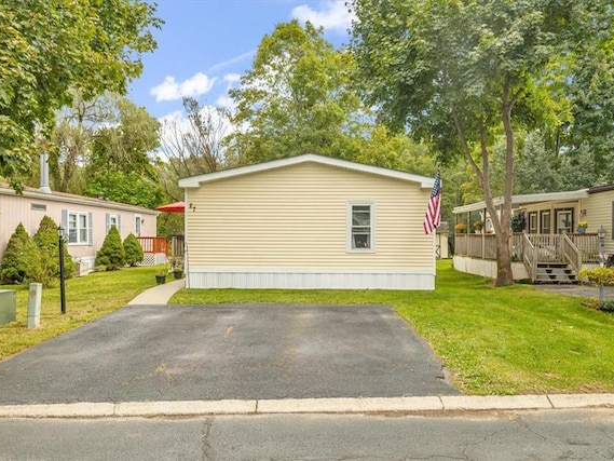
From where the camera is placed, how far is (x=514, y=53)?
12.3m

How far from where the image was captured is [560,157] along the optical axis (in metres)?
26.5

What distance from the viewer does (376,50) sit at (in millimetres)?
14343

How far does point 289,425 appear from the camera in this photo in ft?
13.8

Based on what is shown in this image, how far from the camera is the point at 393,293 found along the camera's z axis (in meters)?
12.3

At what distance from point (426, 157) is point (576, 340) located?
35669 mm

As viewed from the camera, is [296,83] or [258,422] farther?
[296,83]

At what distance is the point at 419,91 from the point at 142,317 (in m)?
10.1

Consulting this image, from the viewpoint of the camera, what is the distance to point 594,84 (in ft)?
70.0

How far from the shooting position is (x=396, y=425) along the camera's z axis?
417cm

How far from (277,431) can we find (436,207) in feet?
28.7

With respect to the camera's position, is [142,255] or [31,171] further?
[142,255]

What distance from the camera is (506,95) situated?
13.7 metres

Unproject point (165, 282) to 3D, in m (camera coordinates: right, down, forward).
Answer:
(-4.60, 1.69, 14.95)

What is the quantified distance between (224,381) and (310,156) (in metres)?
8.60

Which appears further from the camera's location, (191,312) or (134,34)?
(134,34)

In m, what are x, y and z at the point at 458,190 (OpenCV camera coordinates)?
(12.74, -3.37, 37.98)

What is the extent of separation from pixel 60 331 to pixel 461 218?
3473cm

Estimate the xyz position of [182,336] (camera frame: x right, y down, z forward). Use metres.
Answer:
(-2.05, 1.75, 7.56)

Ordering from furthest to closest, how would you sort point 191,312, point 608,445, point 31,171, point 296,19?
point 296,19, point 191,312, point 31,171, point 608,445

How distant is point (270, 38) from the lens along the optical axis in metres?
28.0

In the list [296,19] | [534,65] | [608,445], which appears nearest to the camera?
[608,445]

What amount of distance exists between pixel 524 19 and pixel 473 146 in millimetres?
6655
